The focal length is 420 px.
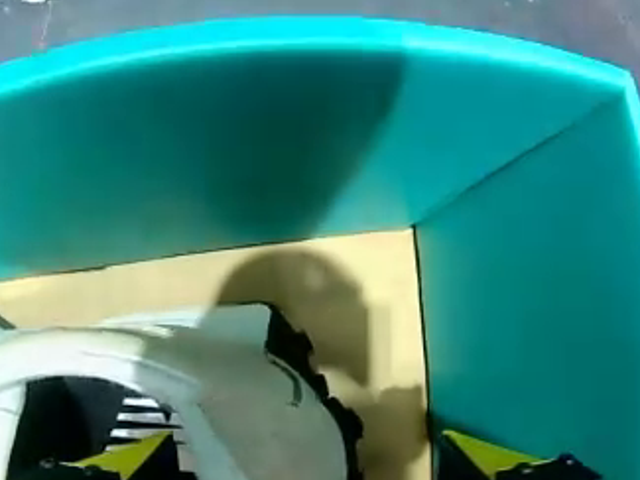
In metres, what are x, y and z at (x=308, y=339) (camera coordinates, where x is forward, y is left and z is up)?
(0.179, 0.005, -0.043)

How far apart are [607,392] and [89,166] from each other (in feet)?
0.426

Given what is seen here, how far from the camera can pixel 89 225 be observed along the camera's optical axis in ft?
0.380

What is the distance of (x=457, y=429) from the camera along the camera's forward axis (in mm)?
156

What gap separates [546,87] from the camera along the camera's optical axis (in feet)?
0.234

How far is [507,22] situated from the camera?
0.245 meters

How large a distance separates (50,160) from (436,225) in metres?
0.145

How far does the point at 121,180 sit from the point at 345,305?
0.120m

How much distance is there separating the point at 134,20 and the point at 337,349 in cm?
21.0

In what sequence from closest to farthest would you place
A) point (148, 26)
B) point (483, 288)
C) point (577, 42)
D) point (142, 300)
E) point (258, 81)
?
1. point (258, 81)
2. point (483, 288)
3. point (142, 300)
4. point (148, 26)
5. point (577, 42)

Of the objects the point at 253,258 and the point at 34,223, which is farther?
the point at 253,258

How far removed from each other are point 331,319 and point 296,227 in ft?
0.157

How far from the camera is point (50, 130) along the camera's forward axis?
0.063 m

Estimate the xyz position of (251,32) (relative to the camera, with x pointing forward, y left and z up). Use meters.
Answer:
(0.056, 0.010, 0.031)

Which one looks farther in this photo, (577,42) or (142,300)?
(577,42)

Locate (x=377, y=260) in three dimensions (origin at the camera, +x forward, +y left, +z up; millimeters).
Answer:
(191, -26, -9)

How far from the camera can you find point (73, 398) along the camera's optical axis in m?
0.120

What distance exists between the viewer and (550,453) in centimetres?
9.7

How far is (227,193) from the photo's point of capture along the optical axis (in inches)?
4.50

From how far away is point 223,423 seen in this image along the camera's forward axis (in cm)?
7.1

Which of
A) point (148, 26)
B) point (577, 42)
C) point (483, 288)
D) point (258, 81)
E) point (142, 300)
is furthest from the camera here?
point (577, 42)

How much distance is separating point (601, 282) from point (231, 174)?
9.4cm

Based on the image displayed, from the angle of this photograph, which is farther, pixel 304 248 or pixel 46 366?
pixel 304 248
